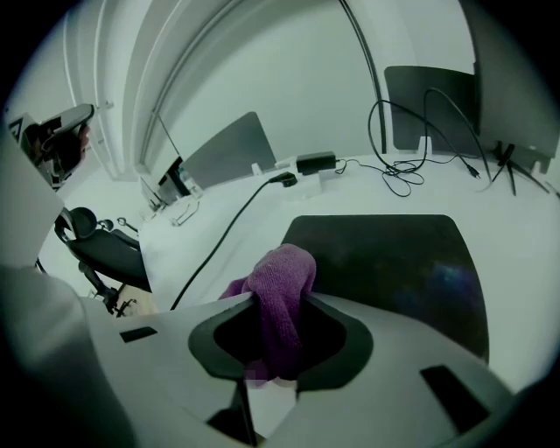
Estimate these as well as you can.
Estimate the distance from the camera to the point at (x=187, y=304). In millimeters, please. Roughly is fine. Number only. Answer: 172
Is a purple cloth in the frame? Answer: Yes
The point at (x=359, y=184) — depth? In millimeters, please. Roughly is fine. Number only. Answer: 256
